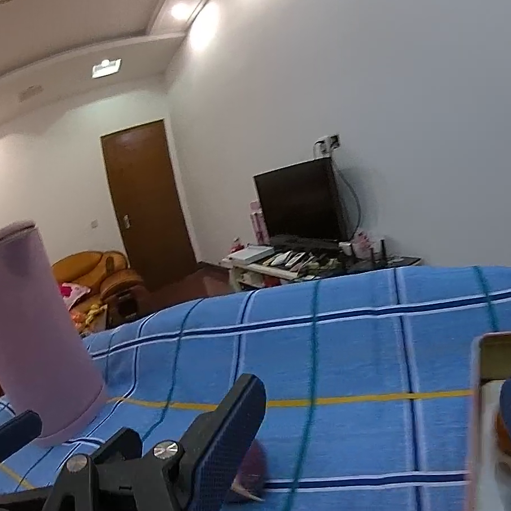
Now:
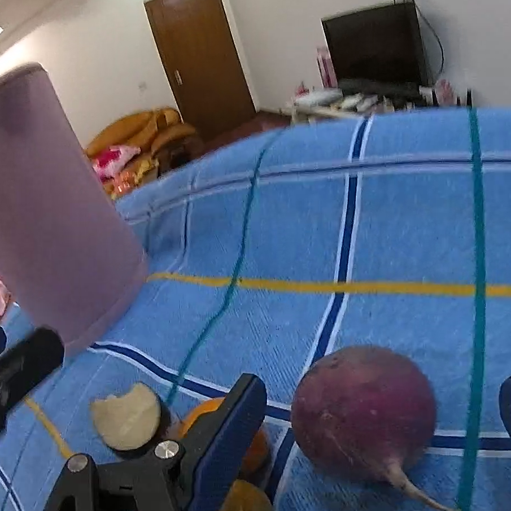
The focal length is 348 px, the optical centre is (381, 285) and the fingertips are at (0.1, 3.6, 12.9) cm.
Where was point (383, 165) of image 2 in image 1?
[257, 326]
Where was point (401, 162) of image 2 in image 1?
[268, 323]
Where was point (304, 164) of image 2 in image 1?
[210, 326]
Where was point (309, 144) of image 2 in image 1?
[214, 312]
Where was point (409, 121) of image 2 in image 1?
[277, 293]
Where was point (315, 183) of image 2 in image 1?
[217, 339]
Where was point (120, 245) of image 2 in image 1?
[86, 371]
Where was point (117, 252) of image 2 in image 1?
[84, 375]
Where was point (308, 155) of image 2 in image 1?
[213, 320]
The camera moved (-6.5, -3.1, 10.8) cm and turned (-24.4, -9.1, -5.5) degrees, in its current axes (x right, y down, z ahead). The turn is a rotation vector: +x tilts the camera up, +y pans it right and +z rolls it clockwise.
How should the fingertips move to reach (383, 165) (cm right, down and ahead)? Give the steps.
Same point in image 1: (257, 326)
Lens distortion: too large to triangulate
Depth ≈ 21.0 cm
Right of the camera ≈ 0.1 cm
Down from the camera ≈ -7.6 cm
From the fingertips = (right, down, depth) - fingertips = (0.1, -7.6, 21.0) - (0.1, 3.6, 12.9) = (0.0, -11.2, 8.1) cm
Is that point where the fingertips would close? no
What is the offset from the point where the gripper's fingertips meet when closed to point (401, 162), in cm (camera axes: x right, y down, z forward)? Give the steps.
Same point in image 1: (268, 323)
Lens distortion: too large to triangulate
Depth ≈ 20.8 cm
Right of the camera ≈ 1.2 cm
Down from the camera ≈ -7.7 cm
From the fingertips = (right, down, depth) - fingertips = (1.2, -7.7, 20.8) - (0.1, 3.6, 12.9) = (1.1, -11.3, 7.9) cm
Is that point where the fingertips would close? no
